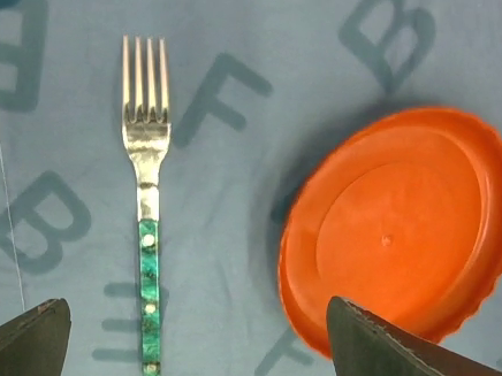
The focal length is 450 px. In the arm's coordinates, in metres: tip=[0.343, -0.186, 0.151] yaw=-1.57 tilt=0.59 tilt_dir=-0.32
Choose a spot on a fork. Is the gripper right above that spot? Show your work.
Fork: at (145, 124)
Spot straight below the gripper: (155, 219)
Offset right in the image ≈ -0.004 m
Offset up in the image ≈ 0.055 m
Image right, in the arm's axes = (cos(yaw), sin(yaw)) = (cos(-1.57), sin(-1.57)) = (0.001, -1.000)
Image up, in the arm's axes = (-sin(yaw), cos(yaw)) = (1.000, 0.001)
Move = offset right × image right + offset up × image up = -0.004 × (0.001, -1.000) + 0.055 × (1.000, 0.001) = (0.055, 0.004) m
Goal = tip + move = (0.343, -0.186) + (0.055, 0.004) = (0.398, -0.182) m
Length of the move = √(0.055² + 0.004²) = 0.055 m
Lined up (within 0.02 m)? 0.055 ≥ 0.02, so no
